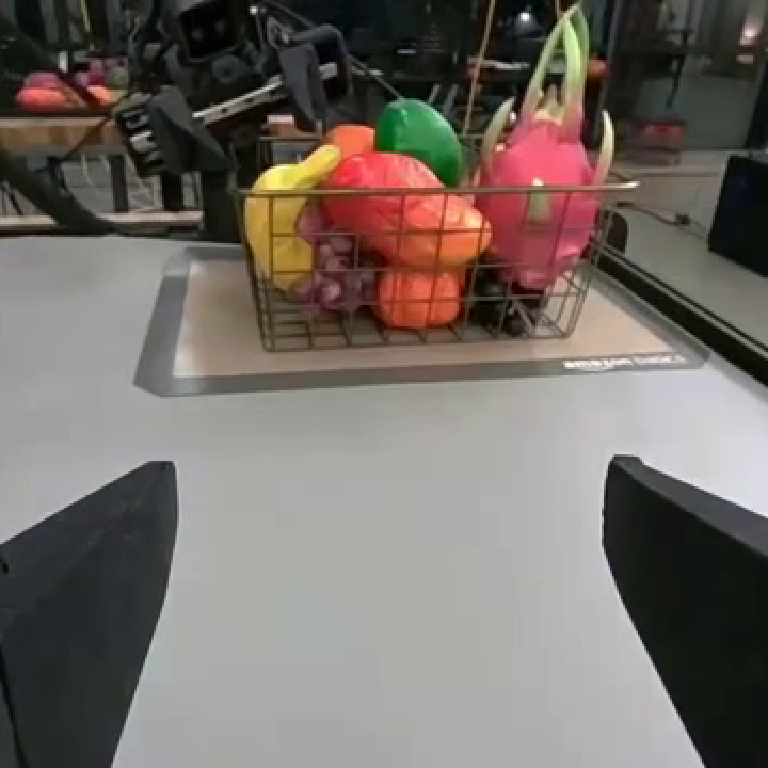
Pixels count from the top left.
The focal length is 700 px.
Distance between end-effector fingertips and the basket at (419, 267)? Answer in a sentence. Distance is 39 centimeters.
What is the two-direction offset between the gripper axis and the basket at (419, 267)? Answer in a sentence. Go 4 centimeters to the right and 4 centimeters down.
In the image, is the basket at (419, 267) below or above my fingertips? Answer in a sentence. The basket at (419, 267) appears above the fingertips in the image.
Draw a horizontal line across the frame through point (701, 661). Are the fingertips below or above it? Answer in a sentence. The fingertips appear above point (701, 661) in the frame.
